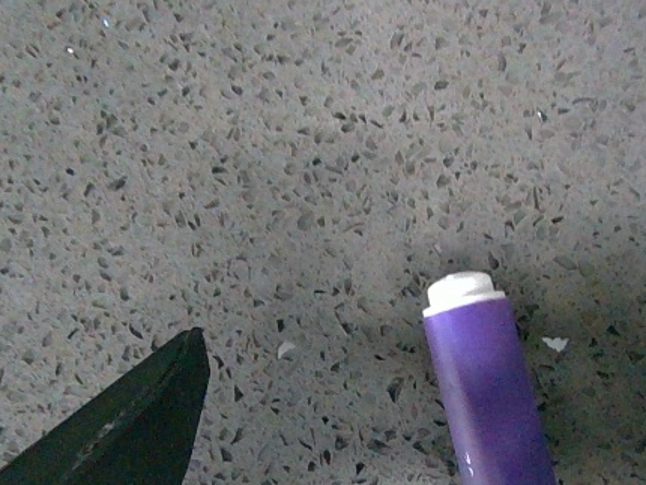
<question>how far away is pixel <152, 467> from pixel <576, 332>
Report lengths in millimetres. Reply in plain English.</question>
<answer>Between pixel <576, 332> and pixel <152, 467>, the distance is 74 mm.</answer>
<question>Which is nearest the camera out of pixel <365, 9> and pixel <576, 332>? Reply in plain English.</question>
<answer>Looking at pixel <365, 9> and pixel <576, 332>, the camera sits closer to pixel <576, 332>.</answer>
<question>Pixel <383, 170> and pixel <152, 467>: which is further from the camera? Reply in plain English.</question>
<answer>When pixel <383, 170> and pixel <152, 467> are compared by camera distance, the farther is pixel <383, 170>.</answer>
